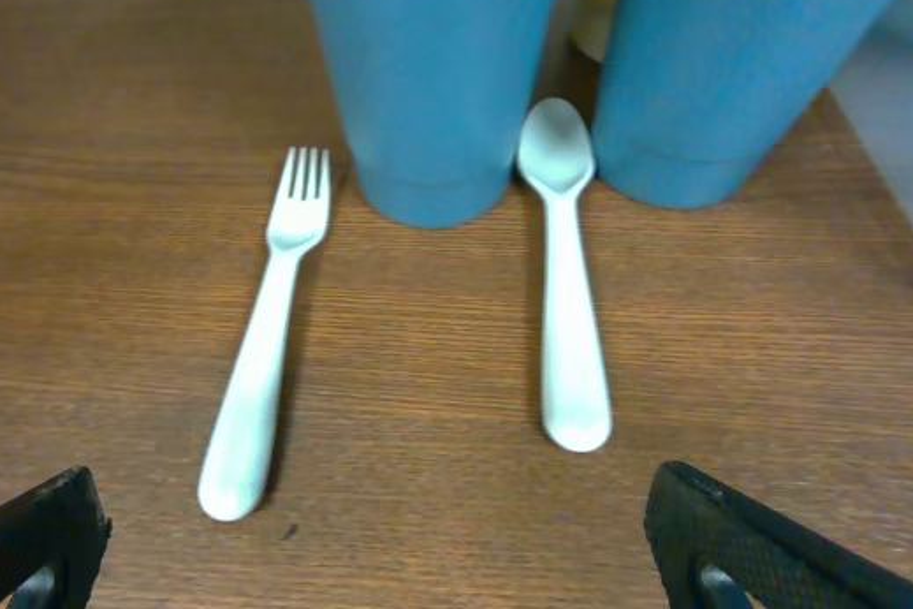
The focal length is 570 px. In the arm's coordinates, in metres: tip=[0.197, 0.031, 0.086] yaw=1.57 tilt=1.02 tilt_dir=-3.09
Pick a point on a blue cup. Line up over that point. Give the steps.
Blue cup: at (433, 37)
Spot straight below the gripper: (407, 570)
Gap right in the image ≈ 0.016 m
Gap up in the image ≈ 0.131 m
Image right, in the arm's axes = (cos(yaw), sin(yaw)) = (cos(1.57), sin(1.57)) = (0.001, 1.000)
Image up, in the arm's axes = (-sin(yaw), cos(yaw)) = (-1.000, 0.001)
Move = gap right × image right + gap up × image up = 0.016 × (0.001, 1.000) + 0.131 × (-1.000, 0.001) = (-0.131, 0.016) m
Target = tip + move = (0.197, 0.031) + (-0.131, 0.016) = (0.066, 0.047) m
Length of the move = √((-0.131)² + 0.016²) = 0.132 m
Lined up before the move (within 0.02 m)? 0.132 ≥ 0.02, so no
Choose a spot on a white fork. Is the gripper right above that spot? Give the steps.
White fork: at (241, 447)
Spot straight below the gripper: (407, 570)
Gap right in the image ≈ -0.055 m
Gap up in the image ≈ 0.037 m
Image right, in the arm's axes = (cos(yaw), sin(yaw)) = (cos(1.57), sin(1.57)) = (0.001, 1.000)
Image up, in the arm's axes = (-sin(yaw), cos(yaw)) = (-1.000, 0.001)
Move = gap right × image right + gap up × image up = -0.055 × (0.001, 1.000) + 0.037 × (-1.000, 0.001) = (-0.037, -0.055) m
Target = tip + move = (0.197, 0.031) + (-0.037, -0.055) = (0.160, -0.024) m
Length of the move = √((-0.037)² + (-0.055)²) = 0.066 m
Lined up (within 0.02 m)? 0.066 ≥ 0.02, so no
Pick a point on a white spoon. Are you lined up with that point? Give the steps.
White spoon: at (553, 154)
Spot straight below the gripper: (407, 570)
Gap right in the image ≈ 0.069 m
Gap up in the image ≈ 0.165 m
Image right, in the arm's axes = (cos(yaw), sin(yaw)) = (cos(1.57), sin(1.57)) = (0.001, 1.000)
Image up, in the arm's axes = (-sin(yaw), cos(yaw)) = (-1.000, 0.001)
Move = gap right × image right + gap up × image up = 0.069 × (0.001, 1.000) + 0.165 × (-1.000, 0.001) = (-0.165, 0.069) m
Target = tip + move = (0.197, 0.031) + (-0.165, 0.069) = (0.032, 0.100) m
Length of the move = √((-0.165)² + 0.069²) = 0.179 m
Lined up (within 0.02 m)? 0.179 ≥ 0.02, so no
